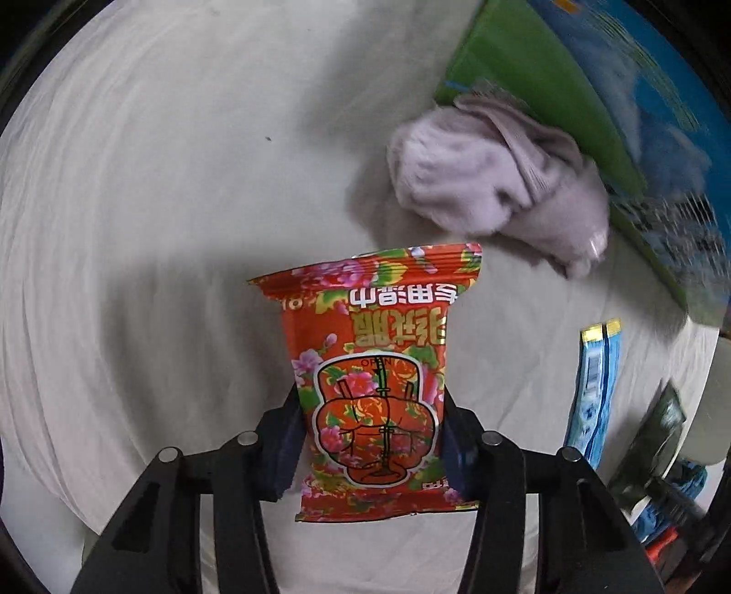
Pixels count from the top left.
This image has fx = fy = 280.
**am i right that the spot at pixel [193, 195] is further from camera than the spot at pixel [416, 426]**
yes

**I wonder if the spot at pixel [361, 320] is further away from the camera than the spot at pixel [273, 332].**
no

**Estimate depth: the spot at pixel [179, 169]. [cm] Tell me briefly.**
Estimated at 12.6 centimeters.

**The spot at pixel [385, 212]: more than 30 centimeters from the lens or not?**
no

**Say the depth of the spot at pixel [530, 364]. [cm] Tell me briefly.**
Close to 14.7 centimeters.

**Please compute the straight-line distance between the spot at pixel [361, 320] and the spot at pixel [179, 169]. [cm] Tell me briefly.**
Just about 14.9 centimeters.

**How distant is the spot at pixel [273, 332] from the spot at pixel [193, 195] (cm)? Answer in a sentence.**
The distance is about 9.3 centimeters.

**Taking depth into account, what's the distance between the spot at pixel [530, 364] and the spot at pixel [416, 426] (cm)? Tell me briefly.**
Straight line: 9.8 centimeters.

